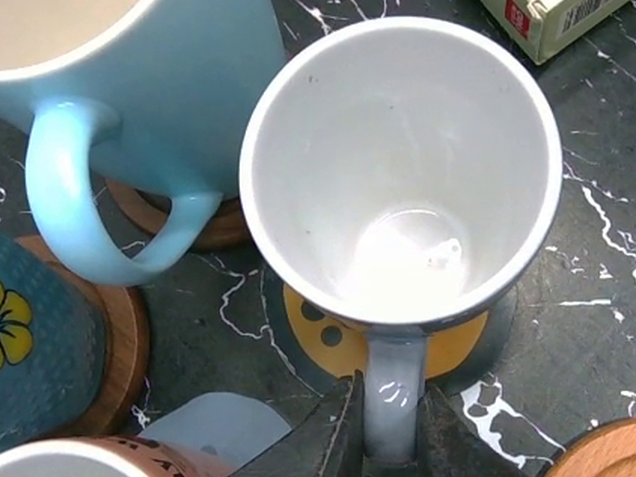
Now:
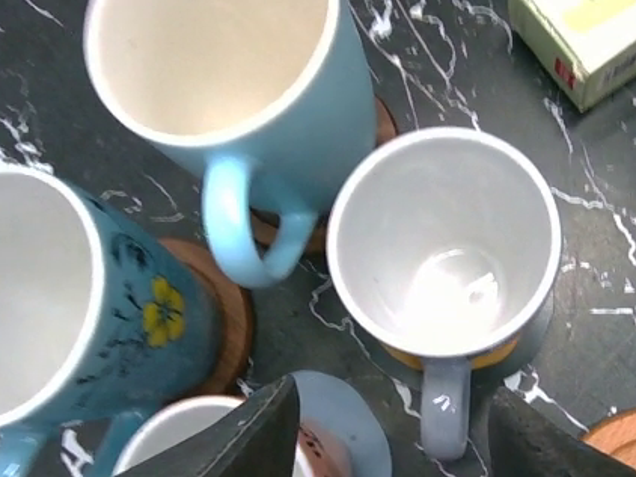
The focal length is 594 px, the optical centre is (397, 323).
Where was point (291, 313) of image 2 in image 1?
[197, 321]
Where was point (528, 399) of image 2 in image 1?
[490, 413]
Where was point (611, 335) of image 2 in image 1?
[586, 332]
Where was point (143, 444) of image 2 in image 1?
out of view
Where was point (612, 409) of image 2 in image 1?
[593, 422]
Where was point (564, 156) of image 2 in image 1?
hidden
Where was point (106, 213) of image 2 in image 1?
out of view
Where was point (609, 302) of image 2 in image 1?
[582, 292]
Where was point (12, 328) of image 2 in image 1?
out of view
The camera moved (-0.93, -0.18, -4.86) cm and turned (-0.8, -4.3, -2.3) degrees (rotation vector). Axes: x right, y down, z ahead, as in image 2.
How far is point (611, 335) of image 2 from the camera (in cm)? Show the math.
Match in image 1: (586, 332)
Lens distortion: small
Without the rotation = (586, 332) rotated by (0.8, 4.3, 2.3) degrees = (636, 333)
Shift in x = 636 − 611 = 25 px
Pixels from centre = 636 − 397 = 239 px
Depth = (focal length × move right − pixels from centre × move ahead) ÷ shift = (594 × (-0.93) − 239 × (-4.86)) ÷ 25 = (-552.42 − (-1161.54)) ÷ 25 = 609.12 ÷ 25 = 24.4 cm
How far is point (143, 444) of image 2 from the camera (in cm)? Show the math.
Match in image 1: out of view, so can't triangulate
Depth by eye ≈ 18.0 cm
